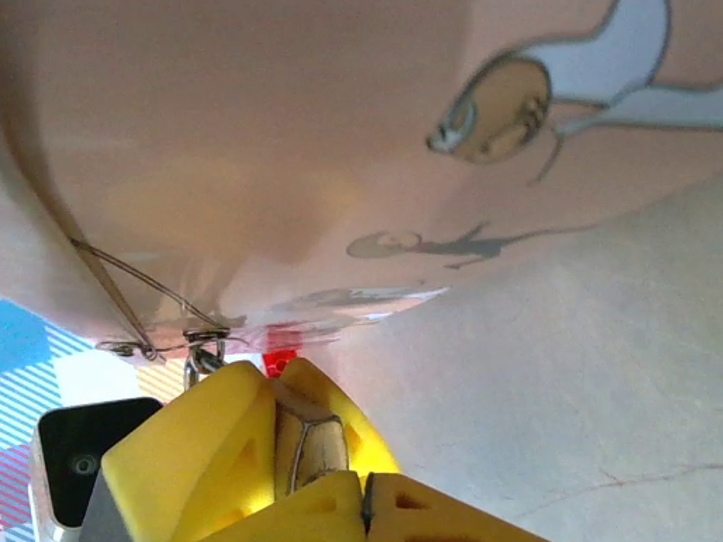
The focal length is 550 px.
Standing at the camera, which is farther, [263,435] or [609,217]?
[609,217]

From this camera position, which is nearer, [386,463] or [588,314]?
[386,463]

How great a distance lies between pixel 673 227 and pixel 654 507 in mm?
70

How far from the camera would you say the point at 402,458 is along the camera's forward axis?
300 mm

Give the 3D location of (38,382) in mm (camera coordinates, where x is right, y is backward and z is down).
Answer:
(-387, -648, 133)

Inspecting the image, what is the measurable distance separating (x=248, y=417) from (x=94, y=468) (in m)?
0.099

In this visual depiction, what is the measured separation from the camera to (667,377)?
0.396 ft

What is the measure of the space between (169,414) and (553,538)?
0.451 feet

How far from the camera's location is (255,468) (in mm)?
100

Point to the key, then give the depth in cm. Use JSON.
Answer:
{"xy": [317, 446], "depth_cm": 10.0}

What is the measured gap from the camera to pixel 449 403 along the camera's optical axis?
22.9 cm

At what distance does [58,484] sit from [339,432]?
109 mm

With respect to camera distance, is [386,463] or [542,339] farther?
[542,339]

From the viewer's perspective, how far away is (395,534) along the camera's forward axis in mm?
69

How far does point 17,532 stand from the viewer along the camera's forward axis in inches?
23.62

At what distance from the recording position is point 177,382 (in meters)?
0.690

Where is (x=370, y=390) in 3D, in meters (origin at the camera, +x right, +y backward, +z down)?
(0.005, -0.328, 0.072)

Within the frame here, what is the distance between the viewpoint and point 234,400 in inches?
4.02
